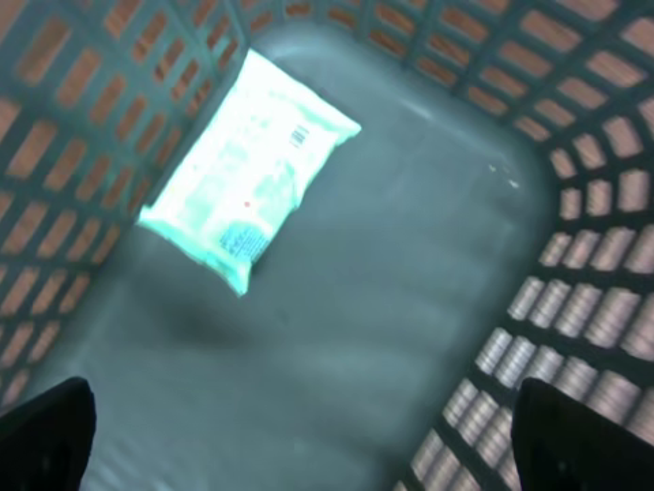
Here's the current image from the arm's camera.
Input: Quick one: depth of the point at <384, 190>?
Output: approx. 29.5cm
Input: Distance from the point at <203, 403> to the point at <402, 126>?
Output: approx. 22.6cm
Input: What's the depth of the point at <111, 433> in this frame?
Output: approx. 28.5cm
Input: Distance of the point at <402, 126> from the lens?
Output: approx. 29.8cm
Input: In three-dimensional space, how far apart are the point at <334, 124> and the point at <384, 190>?
Output: approx. 5.4cm
Input: How much distance separates the camera from the point at <203, 403>?
Output: approx. 28.7cm
Input: Estimate the distance that separates the point at <111, 433> and the point at <500, 333>.
Output: approx. 25.8cm
Input: Give me the range from the camera to the point at <334, 124>.
Output: approx. 28.9cm
